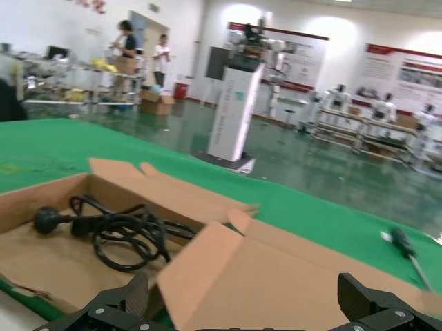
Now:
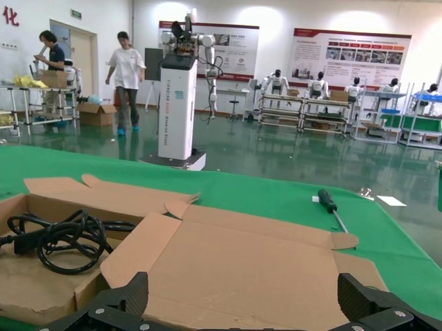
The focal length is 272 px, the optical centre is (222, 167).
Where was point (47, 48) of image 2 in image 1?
[125, 36]
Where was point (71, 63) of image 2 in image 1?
[142, 53]
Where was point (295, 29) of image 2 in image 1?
[369, 45]
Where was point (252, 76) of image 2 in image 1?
[312, 88]
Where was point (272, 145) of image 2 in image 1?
[321, 161]
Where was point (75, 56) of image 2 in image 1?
[146, 46]
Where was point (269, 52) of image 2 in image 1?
[336, 65]
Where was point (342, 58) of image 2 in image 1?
[417, 81]
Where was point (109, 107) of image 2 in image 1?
[168, 98]
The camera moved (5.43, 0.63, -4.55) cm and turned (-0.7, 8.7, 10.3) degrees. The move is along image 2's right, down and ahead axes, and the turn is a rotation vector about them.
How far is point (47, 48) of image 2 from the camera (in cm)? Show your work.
Same point in image 1: (125, 36)
Lens distortion: small
Corrected for the turn = (125, 36) rotated by (0.7, -8.7, -10.3) degrees = (50, 47)
Parallax in x = 50 - 47 = 3 px, too small to triangulate
Depth ≈ 465.6 cm
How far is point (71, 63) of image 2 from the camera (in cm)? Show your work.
Same point in image 1: (142, 53)
Lens distortion: small
Corrected for the turn = (142, 53) rotated by (0.7, -8.7, -10.3) degrees = (73, 63)
Parallax in x = 73 - 71 = 2 px, too small to triangulate
Depth ≈ 487.6 cm
